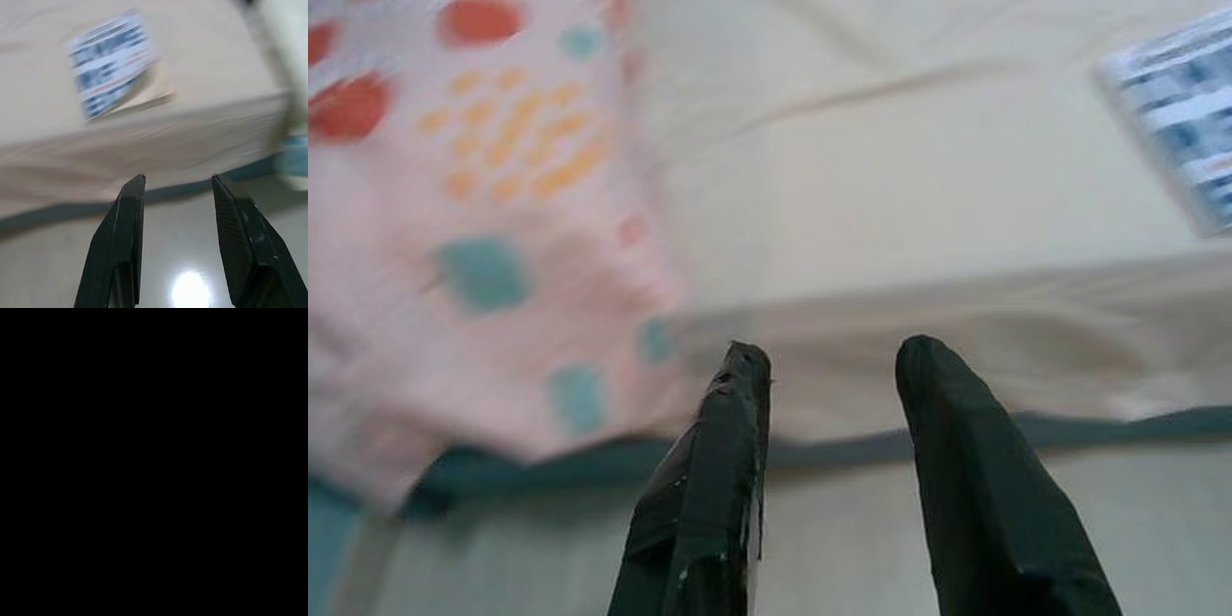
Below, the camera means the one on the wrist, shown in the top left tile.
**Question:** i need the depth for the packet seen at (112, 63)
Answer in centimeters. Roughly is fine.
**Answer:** 47 centimeters

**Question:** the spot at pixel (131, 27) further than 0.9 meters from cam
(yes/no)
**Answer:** No

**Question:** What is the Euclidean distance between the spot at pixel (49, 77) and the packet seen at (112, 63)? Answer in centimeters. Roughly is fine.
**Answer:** 12 centimeters

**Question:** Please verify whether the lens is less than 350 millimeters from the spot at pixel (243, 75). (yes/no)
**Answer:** No

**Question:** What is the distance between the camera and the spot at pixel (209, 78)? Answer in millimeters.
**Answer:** 469 millimeters

